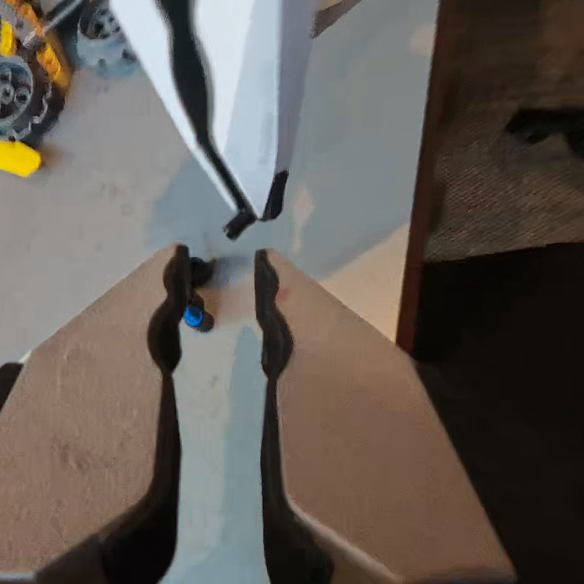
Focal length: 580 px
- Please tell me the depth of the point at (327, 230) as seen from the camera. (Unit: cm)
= 19
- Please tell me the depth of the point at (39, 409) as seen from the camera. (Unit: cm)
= 8
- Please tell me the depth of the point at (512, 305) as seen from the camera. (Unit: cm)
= 27
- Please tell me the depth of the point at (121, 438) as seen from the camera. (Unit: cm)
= 8
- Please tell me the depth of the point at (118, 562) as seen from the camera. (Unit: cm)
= 7
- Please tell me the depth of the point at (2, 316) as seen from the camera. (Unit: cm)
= 22
